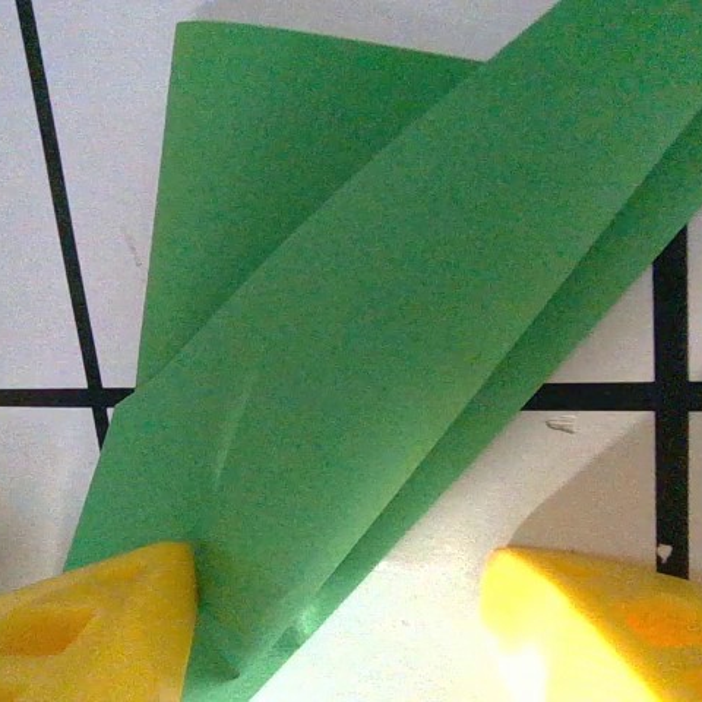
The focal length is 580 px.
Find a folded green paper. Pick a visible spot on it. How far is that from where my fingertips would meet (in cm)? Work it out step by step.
Where the fingertips would meet: at (347, 570), depth: about 9.3 cm
Folded green paper: at (424, 293), depth: about 7.7 cm
Forward = object depth - fingertip depth = 7.7 - 9.3 = -1.6 cm
Right of the fingertips: about 1.0 cm
Down from the fingertips: about -4.3 cm
Total distance = sqrt(forward^2 + right^2 + down^2) = sqrt((-1.6)^2 + 1.0^2 + (-4.3)^2) = 4.7 cm
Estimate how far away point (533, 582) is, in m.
0.080
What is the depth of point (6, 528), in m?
0.135
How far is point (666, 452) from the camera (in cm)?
7.7
